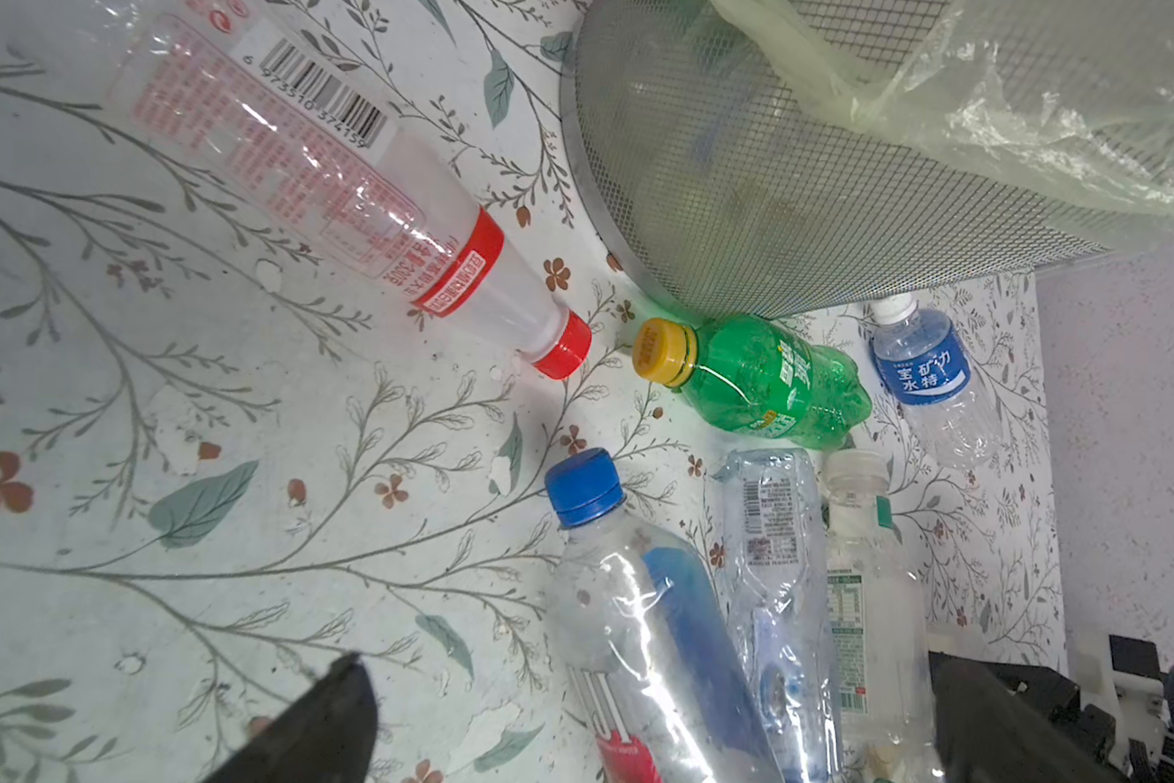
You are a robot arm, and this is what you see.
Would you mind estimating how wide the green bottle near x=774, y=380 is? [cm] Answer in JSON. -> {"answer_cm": 6.1}
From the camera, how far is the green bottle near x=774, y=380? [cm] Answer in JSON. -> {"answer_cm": 31.3}
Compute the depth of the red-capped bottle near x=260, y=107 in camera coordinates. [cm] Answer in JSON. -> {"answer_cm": 17.2}
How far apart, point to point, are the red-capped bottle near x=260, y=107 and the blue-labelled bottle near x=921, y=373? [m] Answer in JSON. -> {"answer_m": 0.426}
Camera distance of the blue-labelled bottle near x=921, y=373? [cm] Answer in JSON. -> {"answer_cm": 45.4}
